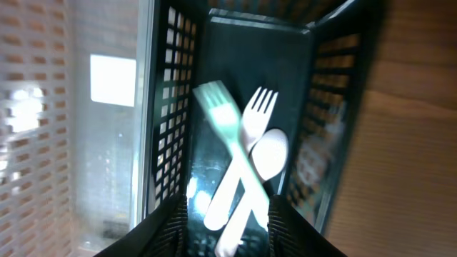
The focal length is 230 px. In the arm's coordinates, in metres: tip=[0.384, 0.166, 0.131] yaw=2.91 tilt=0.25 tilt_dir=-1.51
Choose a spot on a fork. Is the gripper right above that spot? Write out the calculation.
Fork: pixel (255, 113)
Going straight down, the gripper lands at: (236, 138)
Error right in the image: about 0.017 m
Error up in the image: about 0.024 m
Image right, in the arm's axes = (cos(yaw), sin(yaw)) = (cos(2.91), sin(2.91)) = (-0.973, 0.230)
Image up, in the arm's axes = (-sin(yaw), cos(yaw)) = (-0.230, -0.973)
Move = error right * image right + error up * image up = 0.017 * (-0.973, 0.230) + 0.024 * (-0.230, -0.973) = (-0.022, -0.019) m
Target = tip + move = (0.384, 0.166) + (-0.022, -0.019) = (0.362, 0.147) m
Distance to move = sqrt((-0.022)^2 + (-0.019)^2) = 0.029 m
Lined up (within 0.02 m)? 0.029 >= 0.02, so no
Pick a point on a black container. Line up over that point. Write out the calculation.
Black container: pixel (251, 50)
Going straight down, the gripper lands at: (236, 138)
Error right in the image: about 0.012 m
Error up in the image: about 0.081 m
Image right, in the arm's axes = (cos(yaw), sin(yaw)) = (cos(2.91), sin(2.91)) = (-0.973, 0.230)
Image up, in the arm's axes = (-sin(yaw), cos(yaw)) = (-0.230, -0.973)
Move = error right * image right + error up * image up = 0.012 * (-0.973, 0.230) + 0.081 * (-0.230, -0.973) = (-0.030, -0.076) m
Target = tip + move = (0.384, 0.166) + (-0.030, -0.076) = (0.354, 0.090) m
Distance to move = sqrt((-0.030)^2 + (-0.076)^2) = 0.082 m
Lined up to begin with (within 0.02 m)? 0.082 >= 0.02, so no
